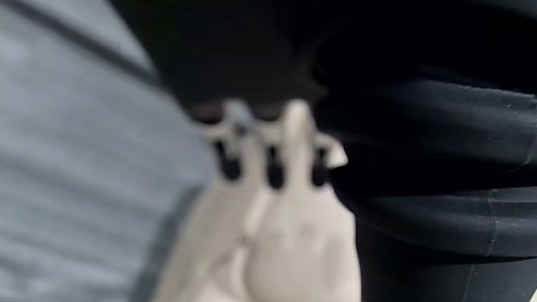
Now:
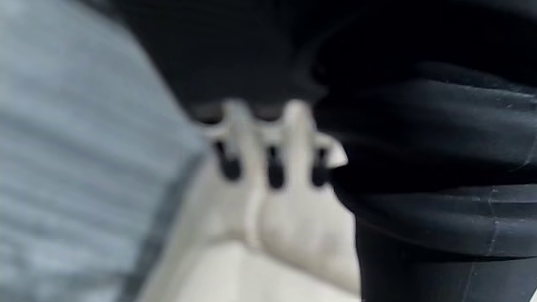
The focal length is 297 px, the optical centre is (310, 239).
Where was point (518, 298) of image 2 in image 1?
on the gripper
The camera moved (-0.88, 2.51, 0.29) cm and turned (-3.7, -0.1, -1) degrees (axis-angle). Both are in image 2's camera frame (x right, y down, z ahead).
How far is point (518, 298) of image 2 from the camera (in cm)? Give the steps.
In image 1: it moves with the camera, so can't triangulate
Estimated depth ≈ 7.4 cm
